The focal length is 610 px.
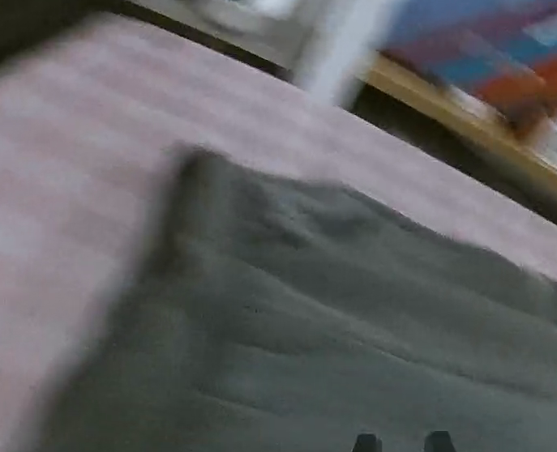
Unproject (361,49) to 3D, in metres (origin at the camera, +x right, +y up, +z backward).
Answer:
(0.065, 0.152, -0.501)

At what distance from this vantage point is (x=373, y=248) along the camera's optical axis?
0.32 m

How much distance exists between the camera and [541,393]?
25.6 cm

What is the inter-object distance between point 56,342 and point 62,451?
54 mm

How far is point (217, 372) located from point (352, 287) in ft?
0.29

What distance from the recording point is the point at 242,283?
0.764ft

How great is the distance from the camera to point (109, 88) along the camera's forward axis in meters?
0.38

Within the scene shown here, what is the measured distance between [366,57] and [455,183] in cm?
13.3

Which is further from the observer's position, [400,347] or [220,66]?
[220,66]

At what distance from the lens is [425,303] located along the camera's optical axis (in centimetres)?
27.3

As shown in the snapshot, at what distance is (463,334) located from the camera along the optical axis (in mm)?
268

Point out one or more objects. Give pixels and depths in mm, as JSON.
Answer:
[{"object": "grey long-sleeved garment", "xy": [323, 326], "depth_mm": 231}]

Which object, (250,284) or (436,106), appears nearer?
(250,284)

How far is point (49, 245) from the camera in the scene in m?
0.25

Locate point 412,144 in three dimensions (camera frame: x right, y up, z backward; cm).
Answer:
(12.5, 7.9, -56.5)

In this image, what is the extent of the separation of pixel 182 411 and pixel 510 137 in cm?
47.3

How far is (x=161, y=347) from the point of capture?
19.5 cm

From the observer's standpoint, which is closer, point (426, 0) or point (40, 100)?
point (40, 100)
